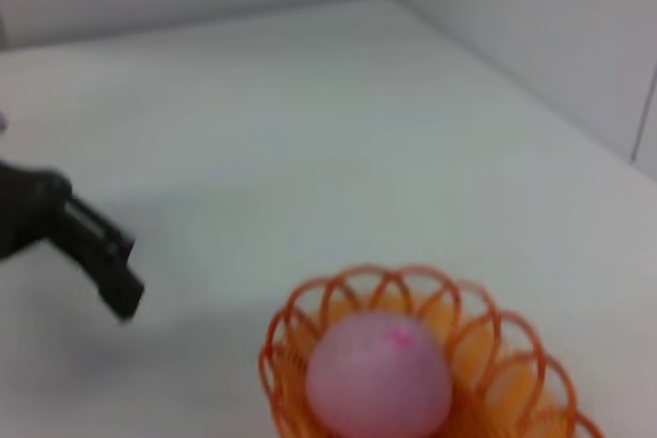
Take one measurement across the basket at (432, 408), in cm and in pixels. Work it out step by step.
True size ≈ 13.4 cm
Edges: (271, 408), (577, 408)
Apparent size = 577 - 271 = 306 px
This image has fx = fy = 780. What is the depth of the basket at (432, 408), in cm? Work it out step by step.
Depth = focal length × true size / apparent size = 780 × 13.4 / 306 = 34.2 cm
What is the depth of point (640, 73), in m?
0.529
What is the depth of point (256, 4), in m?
0.819
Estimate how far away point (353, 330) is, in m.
0.355
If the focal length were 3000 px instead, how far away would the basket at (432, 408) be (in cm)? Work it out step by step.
Depth = focal length × true size / apparent size = 3000 × 13.4 / 306 = 131.4 cm
